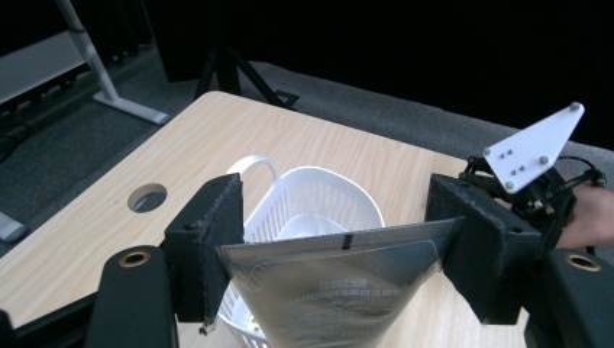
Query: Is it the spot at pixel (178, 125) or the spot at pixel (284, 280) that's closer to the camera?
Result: spot at pixel (284, 280)
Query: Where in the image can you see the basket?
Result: (362, 200)
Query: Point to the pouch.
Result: (341, 290)
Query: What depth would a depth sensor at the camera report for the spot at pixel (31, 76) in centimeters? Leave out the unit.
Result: 137.7
